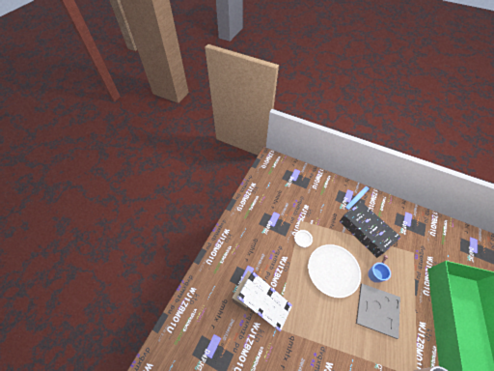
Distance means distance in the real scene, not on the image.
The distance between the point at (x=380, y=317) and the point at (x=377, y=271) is 13.9 cm.
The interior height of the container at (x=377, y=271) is 4.6 cm.
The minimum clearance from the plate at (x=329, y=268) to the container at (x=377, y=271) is 2.7 cm.
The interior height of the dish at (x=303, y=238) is 1.2 cm.
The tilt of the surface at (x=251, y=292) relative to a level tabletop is 37°.
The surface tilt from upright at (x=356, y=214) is 90°.
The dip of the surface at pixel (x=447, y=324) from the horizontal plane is 90°.
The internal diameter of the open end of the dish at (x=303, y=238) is 5.3 cm.
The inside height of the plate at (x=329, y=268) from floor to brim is 1.2 cm.
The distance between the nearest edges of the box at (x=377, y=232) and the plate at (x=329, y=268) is 6.7 cm.
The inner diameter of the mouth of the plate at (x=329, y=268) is 16.1 cm.
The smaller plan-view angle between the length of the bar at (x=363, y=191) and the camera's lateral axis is 42°.
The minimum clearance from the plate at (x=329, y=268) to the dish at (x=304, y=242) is 2.5 cm.
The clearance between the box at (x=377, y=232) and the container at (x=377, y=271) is 3.4 cm.
